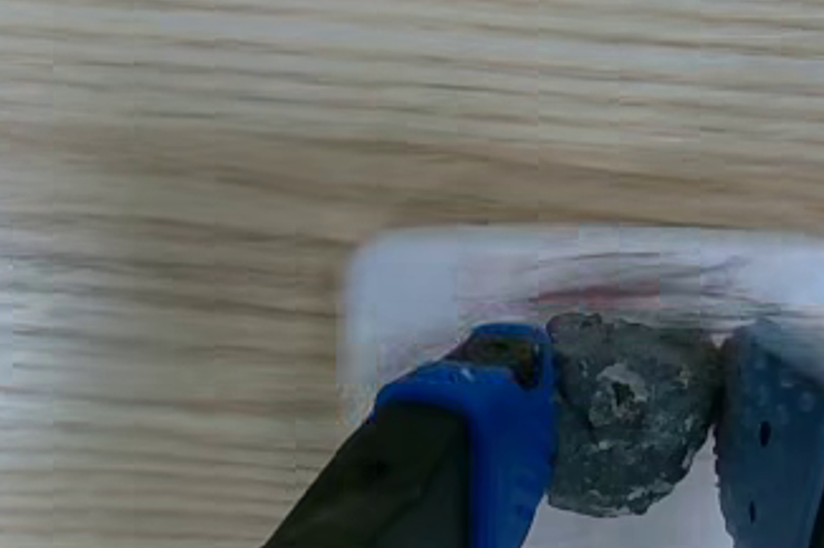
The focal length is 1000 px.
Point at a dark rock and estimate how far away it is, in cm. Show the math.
Position in the image: (635, 387)
Endpoints: (559, 415), (714, 415)
Span in pixels = 714 − 559 = 155 px
Real span ≈ 2.2 cm
Depth = focal length × real span / span in pixels = 1000 × 2.2 / 155 = 14.2 cm
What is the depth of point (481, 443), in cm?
11.5
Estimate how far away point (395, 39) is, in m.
0.121
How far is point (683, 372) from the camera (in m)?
0.138
